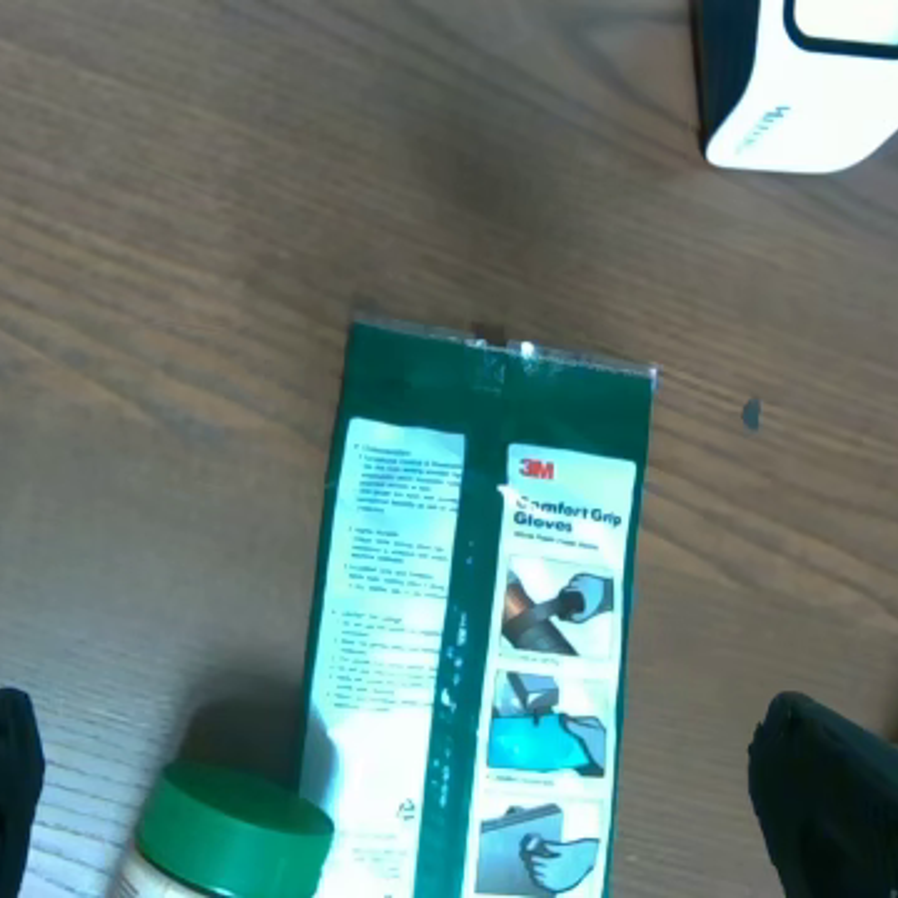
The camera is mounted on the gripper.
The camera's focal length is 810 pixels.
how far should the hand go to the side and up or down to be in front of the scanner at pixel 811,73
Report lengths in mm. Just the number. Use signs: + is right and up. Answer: (+182, +65)
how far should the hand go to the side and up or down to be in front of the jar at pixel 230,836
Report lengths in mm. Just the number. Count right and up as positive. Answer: (-50, -149)
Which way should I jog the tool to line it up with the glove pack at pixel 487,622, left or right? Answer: right
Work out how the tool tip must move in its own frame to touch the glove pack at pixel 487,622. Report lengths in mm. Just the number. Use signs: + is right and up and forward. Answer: (+41, -141, +201)
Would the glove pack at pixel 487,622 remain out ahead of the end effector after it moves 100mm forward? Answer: yes
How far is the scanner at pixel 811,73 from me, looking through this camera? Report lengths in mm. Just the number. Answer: 347
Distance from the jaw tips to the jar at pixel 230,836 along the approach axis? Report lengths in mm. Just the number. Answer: 104
